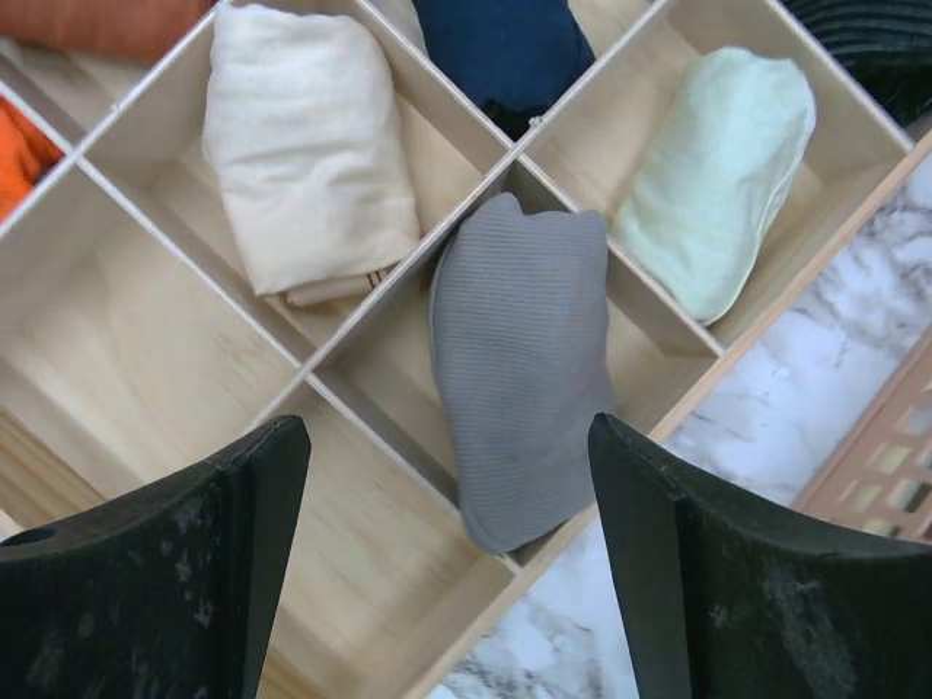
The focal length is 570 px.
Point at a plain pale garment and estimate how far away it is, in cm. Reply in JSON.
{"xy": [709, 188], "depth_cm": 21.4}
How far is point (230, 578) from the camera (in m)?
0.099
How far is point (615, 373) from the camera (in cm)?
25.6
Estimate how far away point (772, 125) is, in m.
0.212
